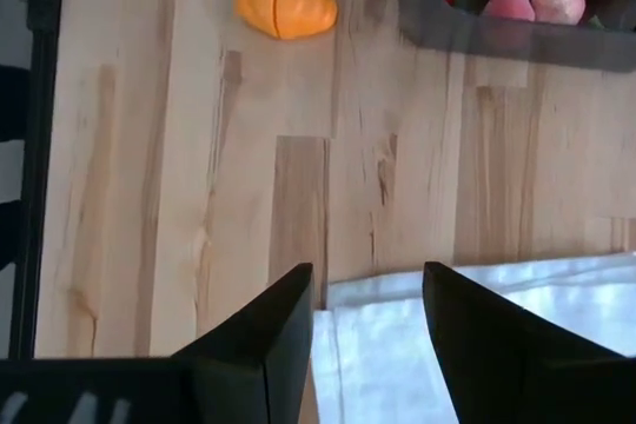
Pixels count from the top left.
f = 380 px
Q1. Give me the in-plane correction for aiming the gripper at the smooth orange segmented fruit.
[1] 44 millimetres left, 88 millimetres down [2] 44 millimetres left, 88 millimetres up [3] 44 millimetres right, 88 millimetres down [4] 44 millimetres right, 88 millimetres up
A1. 2

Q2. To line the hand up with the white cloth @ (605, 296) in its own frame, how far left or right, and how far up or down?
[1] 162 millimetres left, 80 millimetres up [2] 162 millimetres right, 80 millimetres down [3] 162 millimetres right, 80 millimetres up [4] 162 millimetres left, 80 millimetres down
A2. 2

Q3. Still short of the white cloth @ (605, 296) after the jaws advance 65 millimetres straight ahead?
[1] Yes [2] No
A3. 1

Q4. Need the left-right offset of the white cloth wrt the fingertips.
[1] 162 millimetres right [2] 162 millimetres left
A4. 1

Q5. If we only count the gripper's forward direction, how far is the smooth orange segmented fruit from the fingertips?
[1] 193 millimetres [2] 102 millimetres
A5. 1

